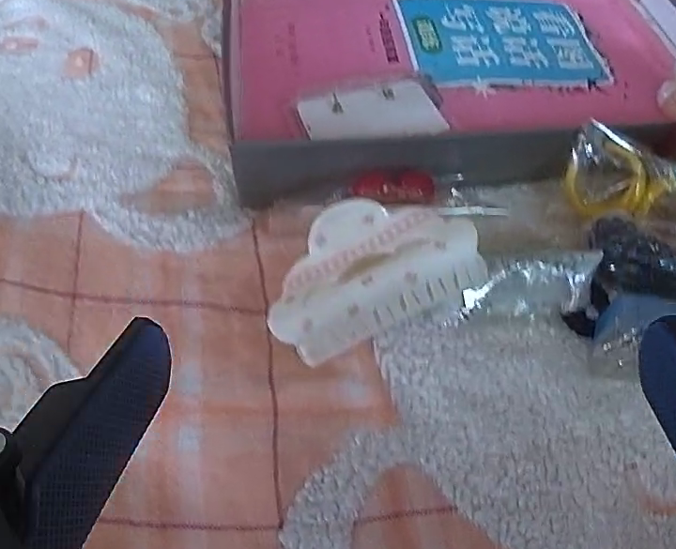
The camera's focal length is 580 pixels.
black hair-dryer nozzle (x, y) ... not in view
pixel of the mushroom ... mushroom not visible
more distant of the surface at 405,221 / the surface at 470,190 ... the surface at 470,190
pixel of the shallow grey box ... 345,157
